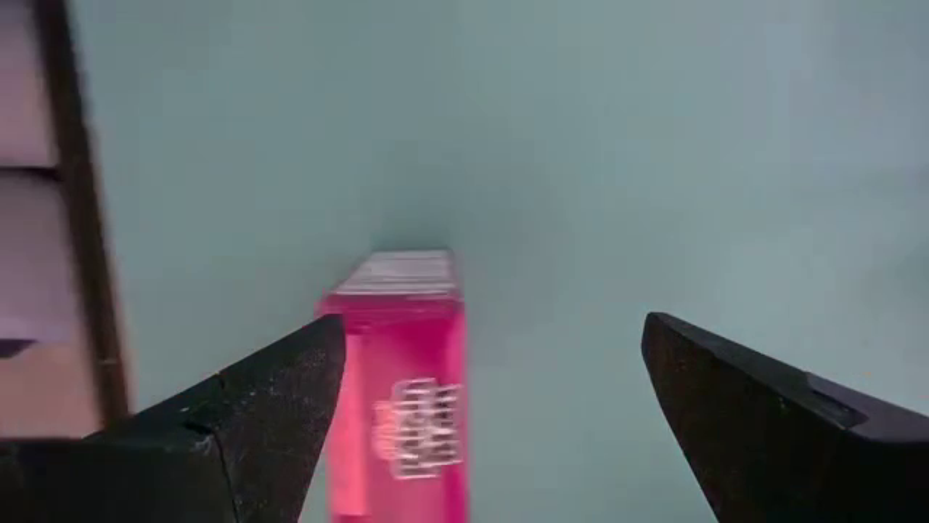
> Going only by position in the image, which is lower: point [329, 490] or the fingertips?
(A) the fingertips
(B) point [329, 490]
B
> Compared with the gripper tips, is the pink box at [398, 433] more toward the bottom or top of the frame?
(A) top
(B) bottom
B
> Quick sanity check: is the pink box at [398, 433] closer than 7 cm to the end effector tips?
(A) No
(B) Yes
B
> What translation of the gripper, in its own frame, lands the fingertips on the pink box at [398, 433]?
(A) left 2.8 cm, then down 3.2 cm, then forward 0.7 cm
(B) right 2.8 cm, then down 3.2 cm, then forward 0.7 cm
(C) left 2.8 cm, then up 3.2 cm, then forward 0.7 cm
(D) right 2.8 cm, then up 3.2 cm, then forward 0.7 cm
A
